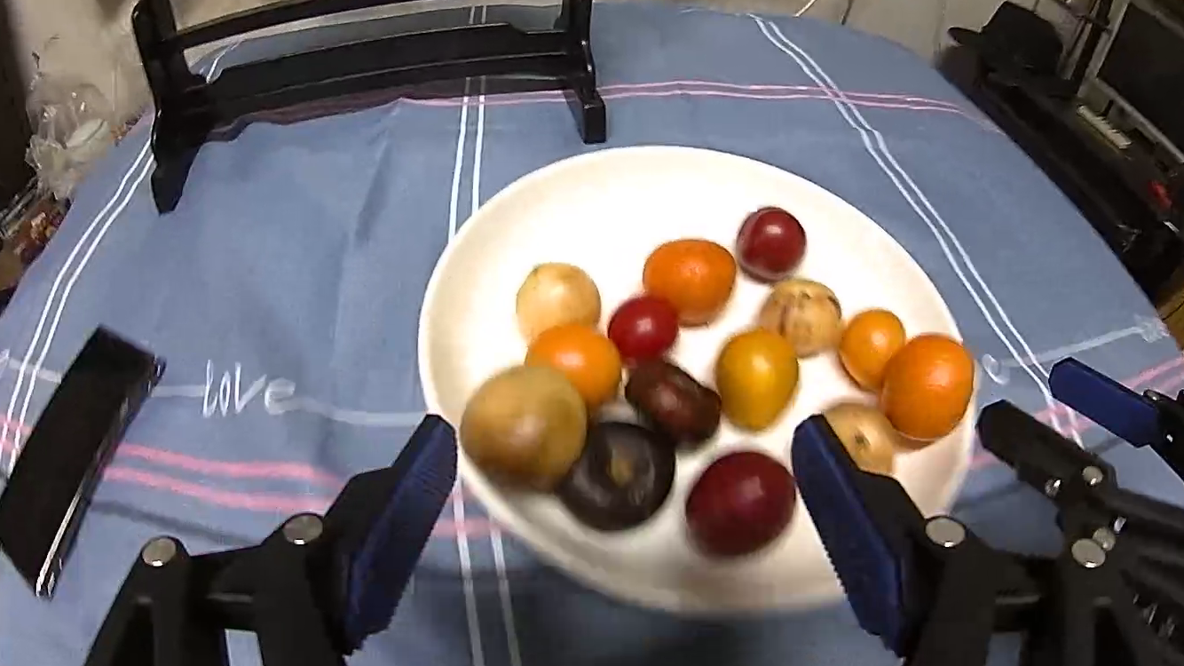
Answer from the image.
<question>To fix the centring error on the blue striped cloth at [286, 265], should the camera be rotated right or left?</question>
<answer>Left.</answer>
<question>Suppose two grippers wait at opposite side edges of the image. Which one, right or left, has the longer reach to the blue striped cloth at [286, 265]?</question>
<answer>Right.</answer>
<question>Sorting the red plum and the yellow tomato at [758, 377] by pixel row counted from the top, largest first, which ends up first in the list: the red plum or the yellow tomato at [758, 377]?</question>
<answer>The red plum.</answer>
